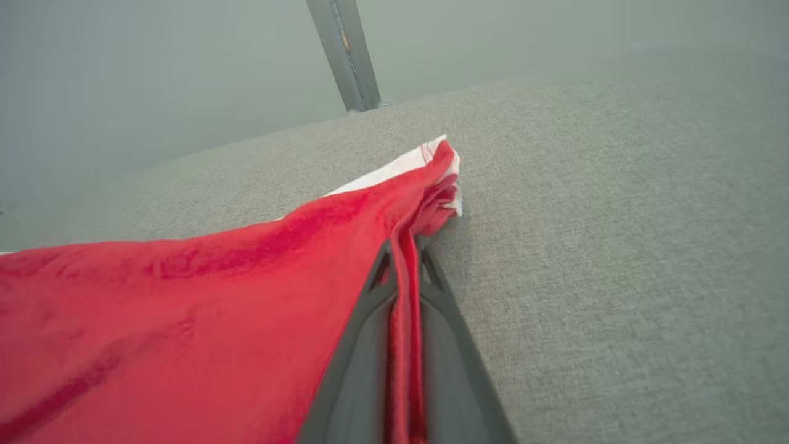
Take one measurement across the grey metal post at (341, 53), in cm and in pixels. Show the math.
Physical span ≈ 7.3 cm
Edge pixels: (327, 58), (365, 45)
Span in pixels = √((365 - 327)² + (58 - 45)²) = 40 px
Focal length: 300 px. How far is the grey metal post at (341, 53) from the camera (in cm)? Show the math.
Distance = focal length × physical span / span in pixels = 300 × 7.3 / 40 = 54.8 cm
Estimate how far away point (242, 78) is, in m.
0.55
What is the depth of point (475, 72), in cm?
57.6
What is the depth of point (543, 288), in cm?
14.1
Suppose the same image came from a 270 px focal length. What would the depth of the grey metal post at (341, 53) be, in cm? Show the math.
Distance = focal length × physical span / span in pixels = 270 × 7.3 / 40 = 49.3 cm
